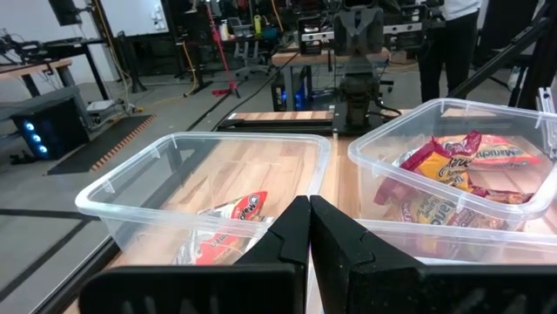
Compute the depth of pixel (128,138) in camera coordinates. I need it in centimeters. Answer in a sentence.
In this image, the depth of pixel (128,138) is roughly 318.1 centimeters.
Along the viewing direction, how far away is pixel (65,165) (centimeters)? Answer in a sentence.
Pixel (65,165) lies at roughly 275.9 centimeters from the camera.
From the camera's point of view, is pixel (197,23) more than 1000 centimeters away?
No.
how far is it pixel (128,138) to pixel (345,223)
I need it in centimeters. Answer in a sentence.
Pixel (128,138) and pixel (345,223) are 357.4 centimeters apart.
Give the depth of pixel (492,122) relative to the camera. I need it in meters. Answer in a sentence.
Seen from the camera, pixel (492,122) lies at a depth of 0.420 meters.
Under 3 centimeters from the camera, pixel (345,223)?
No.
